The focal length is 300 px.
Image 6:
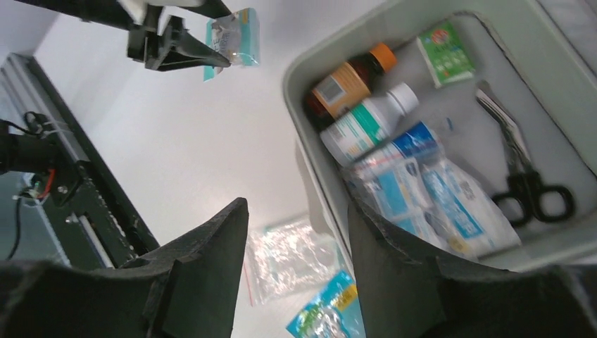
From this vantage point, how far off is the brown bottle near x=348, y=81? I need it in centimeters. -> 31.1 cm.
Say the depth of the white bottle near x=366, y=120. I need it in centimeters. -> 29.7 cm.
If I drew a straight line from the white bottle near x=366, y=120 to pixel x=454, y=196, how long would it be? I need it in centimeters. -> 11.0 cm.
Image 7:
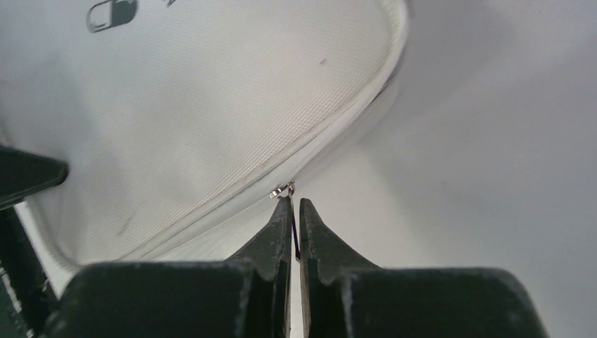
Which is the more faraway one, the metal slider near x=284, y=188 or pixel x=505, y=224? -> Pixel x=505, y=224.
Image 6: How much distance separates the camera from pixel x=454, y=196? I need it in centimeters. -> 28.2 cm.
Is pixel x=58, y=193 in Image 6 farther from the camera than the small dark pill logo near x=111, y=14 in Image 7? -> Yes.
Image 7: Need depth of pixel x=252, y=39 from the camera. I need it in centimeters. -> 14.5 cm.
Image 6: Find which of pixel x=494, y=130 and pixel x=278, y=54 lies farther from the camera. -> Pixel x=278, y=54.
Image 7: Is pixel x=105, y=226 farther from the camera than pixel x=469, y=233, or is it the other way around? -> Pixel x=469, y=233.
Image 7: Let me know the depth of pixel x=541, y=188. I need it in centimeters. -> 19.1 cm.
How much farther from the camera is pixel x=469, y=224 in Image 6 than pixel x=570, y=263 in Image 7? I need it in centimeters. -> 8.9 cm.
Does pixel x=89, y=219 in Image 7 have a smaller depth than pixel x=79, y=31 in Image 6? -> Yes.
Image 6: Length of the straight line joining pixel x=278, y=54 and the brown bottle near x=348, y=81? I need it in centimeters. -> 14.0 cm.
